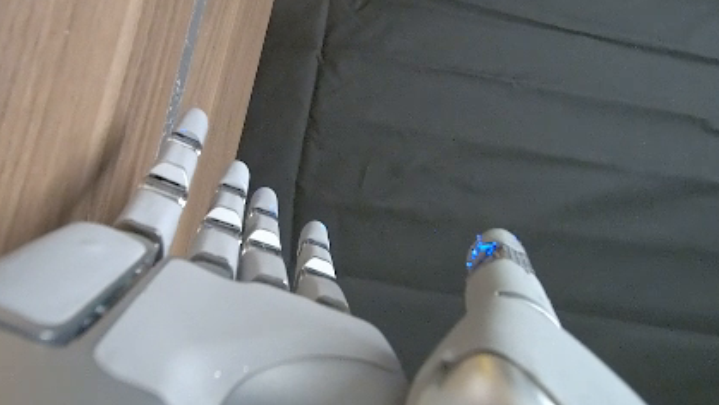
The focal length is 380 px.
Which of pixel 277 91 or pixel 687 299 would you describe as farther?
pixel 687 299

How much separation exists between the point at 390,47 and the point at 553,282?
37.0 centimetres

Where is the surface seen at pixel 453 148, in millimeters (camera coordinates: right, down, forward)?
(122, -68, 544)

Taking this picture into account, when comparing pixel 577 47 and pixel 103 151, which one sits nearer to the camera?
pixel 103 151

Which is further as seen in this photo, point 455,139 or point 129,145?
point 455,139

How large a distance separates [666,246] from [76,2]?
72.0 centimetres

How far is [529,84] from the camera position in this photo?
56.5 centimetres

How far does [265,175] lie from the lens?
1.607 ft

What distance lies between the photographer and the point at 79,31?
121mm

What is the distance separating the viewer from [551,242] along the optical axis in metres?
0.574

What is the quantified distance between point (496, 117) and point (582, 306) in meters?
0.266

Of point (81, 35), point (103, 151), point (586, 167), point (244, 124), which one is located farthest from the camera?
point (586, 167)

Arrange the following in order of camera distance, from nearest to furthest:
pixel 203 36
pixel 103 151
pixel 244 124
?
pixel 103 151, pixel 203 36, pixel 244 124

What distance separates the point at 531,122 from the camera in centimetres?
56.6

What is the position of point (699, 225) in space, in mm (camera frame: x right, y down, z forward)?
(461, 29, 618)

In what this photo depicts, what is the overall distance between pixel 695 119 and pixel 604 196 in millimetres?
166

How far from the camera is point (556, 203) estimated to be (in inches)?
22.62

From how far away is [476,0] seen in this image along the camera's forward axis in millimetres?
549

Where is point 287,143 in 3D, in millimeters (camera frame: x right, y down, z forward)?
(-98, -73, 496)

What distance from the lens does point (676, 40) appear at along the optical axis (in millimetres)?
610

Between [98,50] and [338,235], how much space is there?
0.398 metres

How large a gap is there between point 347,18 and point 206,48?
0.290 m

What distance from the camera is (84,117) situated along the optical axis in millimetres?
135
